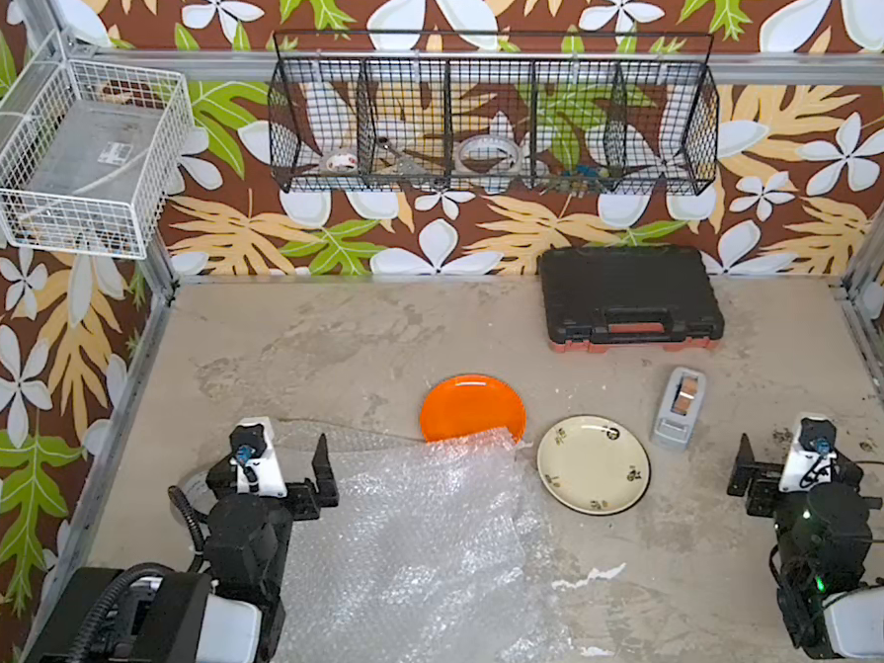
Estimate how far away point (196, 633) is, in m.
0.506
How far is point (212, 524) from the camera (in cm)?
69.4
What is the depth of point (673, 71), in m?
0.933
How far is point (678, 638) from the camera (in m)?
0.861
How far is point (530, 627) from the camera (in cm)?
84.4
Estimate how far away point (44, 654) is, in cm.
46.3
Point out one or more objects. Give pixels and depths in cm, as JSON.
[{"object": "black tool case", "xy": [595, 297], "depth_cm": 117.6}, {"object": "black wire basket", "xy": [365, 113], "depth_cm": 98.2}]
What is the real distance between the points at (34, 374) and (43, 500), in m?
0.163
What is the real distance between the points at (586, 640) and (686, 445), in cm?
31.2
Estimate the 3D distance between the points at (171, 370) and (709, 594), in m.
0.840
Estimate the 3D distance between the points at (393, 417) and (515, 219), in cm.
38.3
